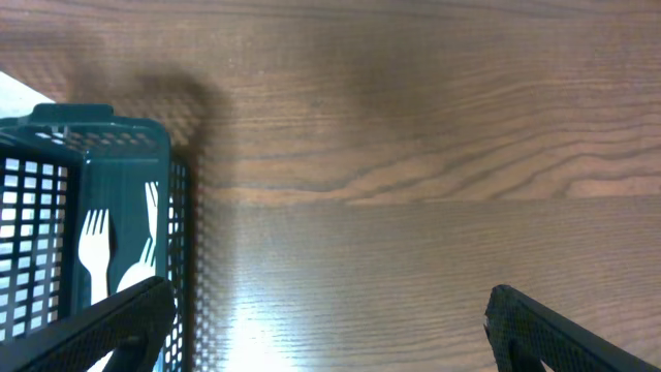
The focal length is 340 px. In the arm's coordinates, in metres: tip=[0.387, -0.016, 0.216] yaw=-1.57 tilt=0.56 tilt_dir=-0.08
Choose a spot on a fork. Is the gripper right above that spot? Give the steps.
Fork: at (93, 243)
Going straight down, the gripper lands at: (316, 253)
Offset right in the picture ≈ -0.201 m
Offset up in the picture ≈ 0.008 m
Picture right, in the arm's axes = (cos(yaw), sin(yaw)) = (cos(-1.57), sin(-1.57)) = (0.001, -1.000)
Picture up, in the arm's axes = (-sin(yaw), cos(yaw)) = (1.000, 0.001)
Move = offset right × picture right + offset up × picture up = -0.201 × (0.001, -1.000) + 0.008 × (1.000, 0.001) = (0.008, 0.201) m
Goal = tip + move = (0.387, -0.016) + (0.008, 0.201) = (0.395, 0.185) m
Length of the move = √(0.008² + 0.201²) = 0.201 m
Lined up (within 0.02 m)? 0.201 ≥ 0.02, so no
